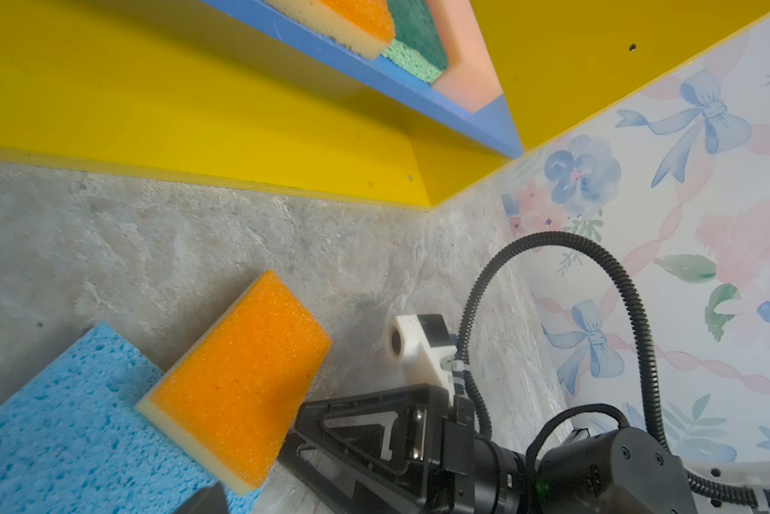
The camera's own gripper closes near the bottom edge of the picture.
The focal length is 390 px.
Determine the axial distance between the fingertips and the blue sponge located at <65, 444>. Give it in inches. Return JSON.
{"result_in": 2.4}

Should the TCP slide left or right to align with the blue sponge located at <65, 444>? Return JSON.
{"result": "left"}

